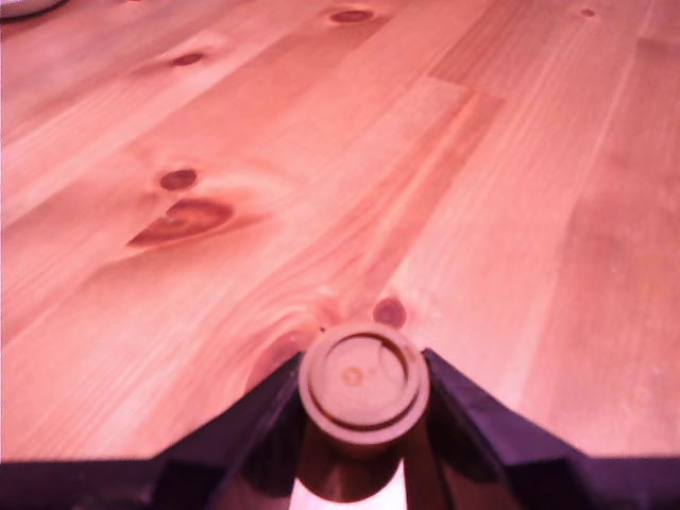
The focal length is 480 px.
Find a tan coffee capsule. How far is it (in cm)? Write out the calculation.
Location: (364, 379)
Edge pixels: (319, 341), (408, 430)
Apparent size = sqrt((408 - 319)^2 + (430 - 341)^2) = 126 px
Actual size ≈ 2.7 cm
Depth = focal length * actual size / apparent size = 480 * 2.7 / 126 = 10.3 cm
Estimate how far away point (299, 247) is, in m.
0.18
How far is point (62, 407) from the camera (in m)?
0.14
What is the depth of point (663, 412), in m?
0.14
